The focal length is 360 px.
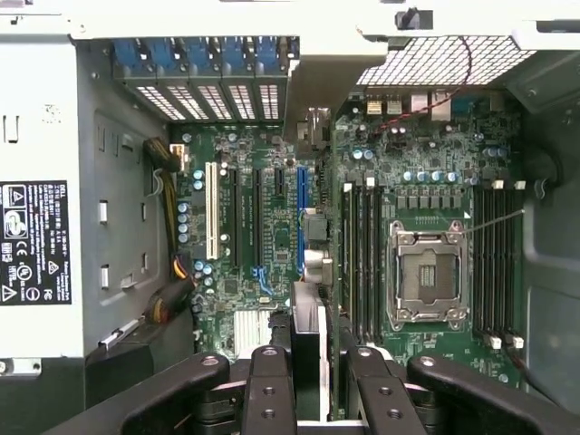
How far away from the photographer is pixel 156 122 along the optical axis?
296mm

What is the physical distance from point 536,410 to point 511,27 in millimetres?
184

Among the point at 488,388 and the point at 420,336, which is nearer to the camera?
the point at 488,388

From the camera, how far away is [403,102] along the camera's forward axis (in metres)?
0.320

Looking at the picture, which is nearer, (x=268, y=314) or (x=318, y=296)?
(x=318, y=296)

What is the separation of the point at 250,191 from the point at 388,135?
13.7cm

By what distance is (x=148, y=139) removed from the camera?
279 mm

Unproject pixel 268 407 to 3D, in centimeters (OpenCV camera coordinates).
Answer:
(-0.4, 4.1, 7.8)

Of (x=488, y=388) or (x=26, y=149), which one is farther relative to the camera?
(x=26, y=149)

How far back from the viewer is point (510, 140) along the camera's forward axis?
1.088 ft

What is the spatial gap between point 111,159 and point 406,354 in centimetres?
29.7

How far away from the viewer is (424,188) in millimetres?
331

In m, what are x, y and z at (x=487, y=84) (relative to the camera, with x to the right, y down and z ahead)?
(0.164, -0.113, 0.292)

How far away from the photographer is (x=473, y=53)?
0.760ft

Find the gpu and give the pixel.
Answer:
(309, 313)

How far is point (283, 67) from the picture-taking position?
219 millimetres

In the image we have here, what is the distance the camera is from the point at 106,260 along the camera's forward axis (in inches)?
8.40

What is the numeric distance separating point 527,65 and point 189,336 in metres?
0.331

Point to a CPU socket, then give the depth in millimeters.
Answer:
(428, 276), 331 millimeters
